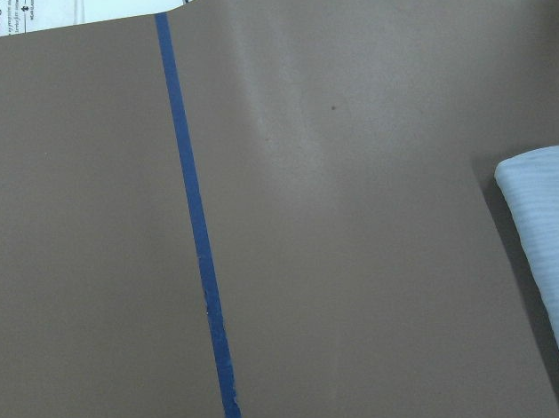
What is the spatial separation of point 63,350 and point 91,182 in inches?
4.64

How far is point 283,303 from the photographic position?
0.936ft

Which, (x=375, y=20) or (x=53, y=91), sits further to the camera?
(x=375, y=20)

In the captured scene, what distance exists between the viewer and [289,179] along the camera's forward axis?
0.31m

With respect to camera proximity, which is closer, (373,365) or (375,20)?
(373,365)

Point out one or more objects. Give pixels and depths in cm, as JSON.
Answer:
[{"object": "blue tape grid", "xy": [203, 245], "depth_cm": 29.4}]

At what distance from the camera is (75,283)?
28.2 cm

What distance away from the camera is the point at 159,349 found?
0.27 meters

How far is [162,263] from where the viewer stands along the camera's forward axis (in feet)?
0.95

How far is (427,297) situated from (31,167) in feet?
0.99

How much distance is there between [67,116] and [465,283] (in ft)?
1.06

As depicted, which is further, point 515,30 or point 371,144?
point 515,30

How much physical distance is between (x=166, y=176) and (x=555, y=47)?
1.148 feet

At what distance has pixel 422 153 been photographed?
325 mm

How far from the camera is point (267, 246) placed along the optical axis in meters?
0.30

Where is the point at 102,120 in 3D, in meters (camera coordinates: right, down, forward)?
(-0.136, -0.068, 0.318)

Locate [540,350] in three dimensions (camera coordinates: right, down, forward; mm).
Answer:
(181, 98, 285)

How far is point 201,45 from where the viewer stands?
1.121 ft
